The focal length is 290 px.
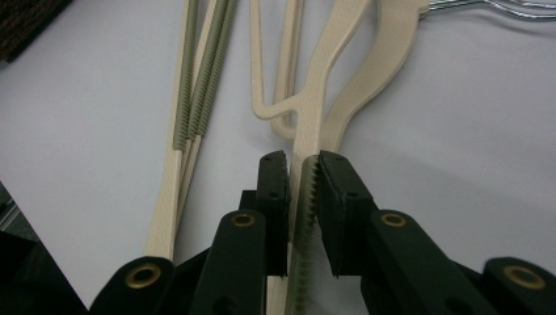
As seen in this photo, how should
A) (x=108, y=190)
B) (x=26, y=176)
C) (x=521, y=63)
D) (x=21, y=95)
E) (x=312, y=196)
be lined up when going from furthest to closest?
(x=21, y=95) → (x=26, y=176) → (x=108, y=190) → (x=521, y=63) → (x=312, y=196)

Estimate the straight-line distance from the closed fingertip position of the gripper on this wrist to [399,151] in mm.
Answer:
52

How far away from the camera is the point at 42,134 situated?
212 mm

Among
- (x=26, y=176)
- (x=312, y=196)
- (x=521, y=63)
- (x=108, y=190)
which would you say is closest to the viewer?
(x=312, y=196)

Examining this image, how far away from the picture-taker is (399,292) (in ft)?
0.172

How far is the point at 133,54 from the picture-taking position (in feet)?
0.708

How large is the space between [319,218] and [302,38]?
12.2 cm

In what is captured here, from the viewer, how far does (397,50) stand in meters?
0.137

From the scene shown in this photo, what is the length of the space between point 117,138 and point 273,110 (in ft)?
0.389

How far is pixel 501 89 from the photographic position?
0.423 ft

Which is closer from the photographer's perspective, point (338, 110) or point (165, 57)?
point (338, 110)

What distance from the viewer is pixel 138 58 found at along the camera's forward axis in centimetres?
21.2

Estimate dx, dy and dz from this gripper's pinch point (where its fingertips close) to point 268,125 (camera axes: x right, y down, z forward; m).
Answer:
(-0.014, -0.024, 0.045)

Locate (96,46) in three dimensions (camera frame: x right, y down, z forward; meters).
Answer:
(-0.149, -0.091, 0.233)

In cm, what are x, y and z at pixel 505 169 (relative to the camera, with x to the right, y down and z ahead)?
(9.4, 0.5, 11.7)

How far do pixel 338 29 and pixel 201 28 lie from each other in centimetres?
13.0

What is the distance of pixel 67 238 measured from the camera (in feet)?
0.558

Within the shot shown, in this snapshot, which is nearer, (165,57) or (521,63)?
(521,63)

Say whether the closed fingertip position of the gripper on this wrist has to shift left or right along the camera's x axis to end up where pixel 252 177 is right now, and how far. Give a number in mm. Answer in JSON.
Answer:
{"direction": "left", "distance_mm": 22}

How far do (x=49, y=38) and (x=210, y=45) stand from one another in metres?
0.184

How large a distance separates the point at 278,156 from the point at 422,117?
0.250 feet

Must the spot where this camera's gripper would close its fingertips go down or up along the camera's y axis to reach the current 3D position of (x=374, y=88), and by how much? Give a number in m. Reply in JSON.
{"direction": "up", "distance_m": 0.040}

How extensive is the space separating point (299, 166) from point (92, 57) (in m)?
0.217

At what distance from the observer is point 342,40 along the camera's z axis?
0.348ft

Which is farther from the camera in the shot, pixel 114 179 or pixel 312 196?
pixel 114 179

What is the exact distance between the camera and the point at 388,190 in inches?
5.00

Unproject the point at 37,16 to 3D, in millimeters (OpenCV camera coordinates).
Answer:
(-214, -126, 253)
